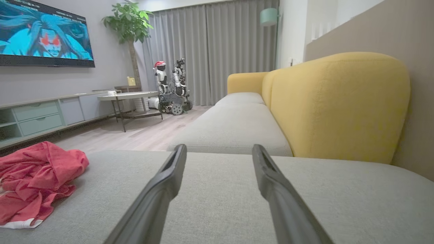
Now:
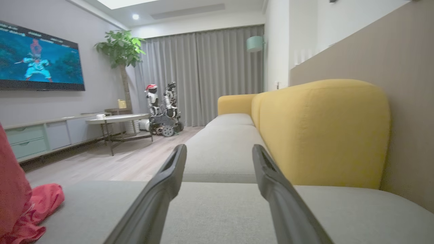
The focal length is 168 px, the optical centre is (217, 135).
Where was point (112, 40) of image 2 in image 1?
[119, 13]
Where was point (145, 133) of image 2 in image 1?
[155, 111]
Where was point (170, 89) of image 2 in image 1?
[179, 66]
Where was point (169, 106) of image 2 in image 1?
[178, 84]
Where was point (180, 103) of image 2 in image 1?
[189, 81]
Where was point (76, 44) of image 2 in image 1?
[84, 18]
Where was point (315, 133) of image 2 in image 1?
[331, 107]
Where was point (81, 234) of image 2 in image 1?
[109, 191]
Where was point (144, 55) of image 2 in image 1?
[152, 29]
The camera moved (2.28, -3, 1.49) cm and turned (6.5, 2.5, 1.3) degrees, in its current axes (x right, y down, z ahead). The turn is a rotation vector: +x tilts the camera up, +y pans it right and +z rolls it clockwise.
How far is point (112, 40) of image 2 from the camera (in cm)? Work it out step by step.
Match in image 1: (119, 13)
Lens distortion: small
Corrected for the turn = (119, 13) rotated by (-6.5, -2.5, -1.3) degrees = (114, 39)
Disparity in x = 114 − 112 = 2 px, too small to triangulate
Estimated depth ≈ 303.2 cm
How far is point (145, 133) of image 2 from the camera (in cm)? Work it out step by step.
Match in image 1: (155, 111)
Lens distortion: small
Corrected for the turn = (155, 111) rotated by (-6.5, -2.5, -1.3) degrees = (147, 131)
Disparity in x = 147 − 145 = 2 px, too small to triangulate
Estimated depth ≈ 342.4 cm
